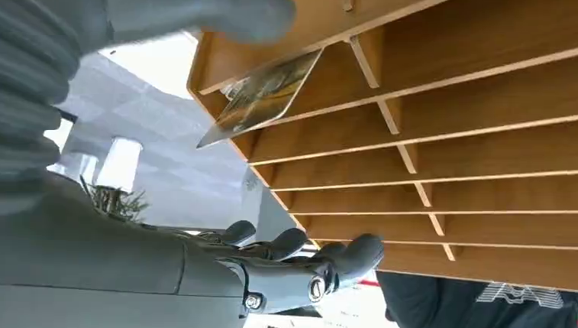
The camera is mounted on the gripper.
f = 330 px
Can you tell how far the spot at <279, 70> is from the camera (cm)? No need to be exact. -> 15 cm
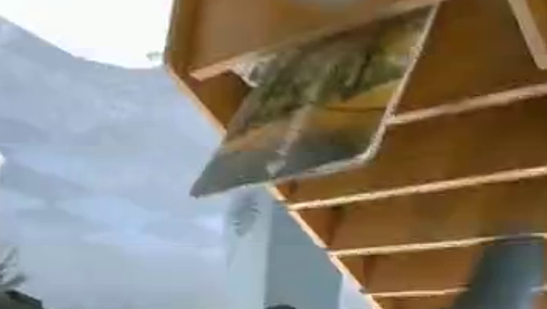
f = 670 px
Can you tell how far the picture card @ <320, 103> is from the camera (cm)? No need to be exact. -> 15 cm
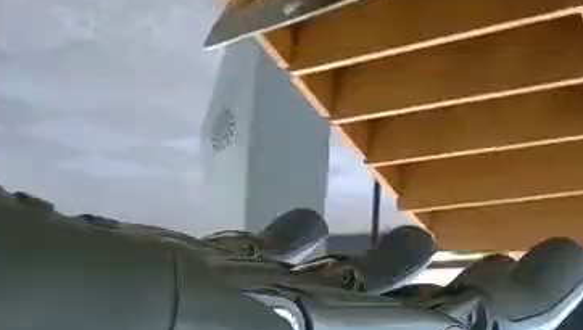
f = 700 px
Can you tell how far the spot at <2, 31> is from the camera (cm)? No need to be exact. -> 242 cm
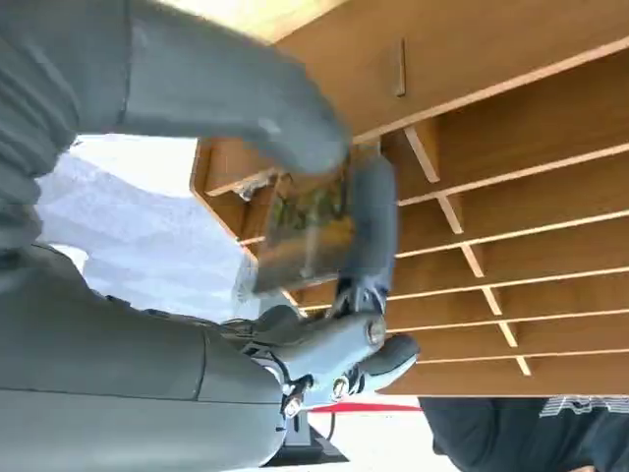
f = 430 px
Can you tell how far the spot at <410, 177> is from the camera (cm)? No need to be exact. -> 15 cm
